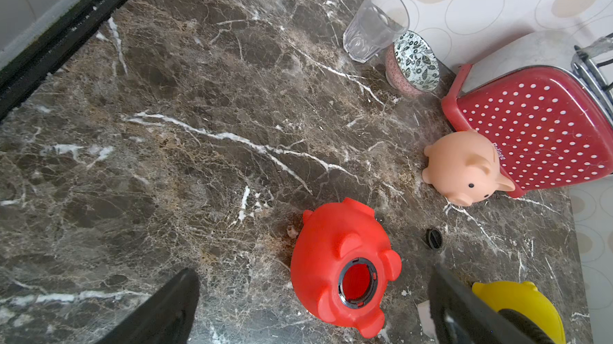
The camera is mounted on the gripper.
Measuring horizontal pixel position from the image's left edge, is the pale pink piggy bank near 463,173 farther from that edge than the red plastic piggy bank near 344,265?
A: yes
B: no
A
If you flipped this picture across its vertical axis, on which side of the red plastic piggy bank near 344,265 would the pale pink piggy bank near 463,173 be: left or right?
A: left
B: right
A
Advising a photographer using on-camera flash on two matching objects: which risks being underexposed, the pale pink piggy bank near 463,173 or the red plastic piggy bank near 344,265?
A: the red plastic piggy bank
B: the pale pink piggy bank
B
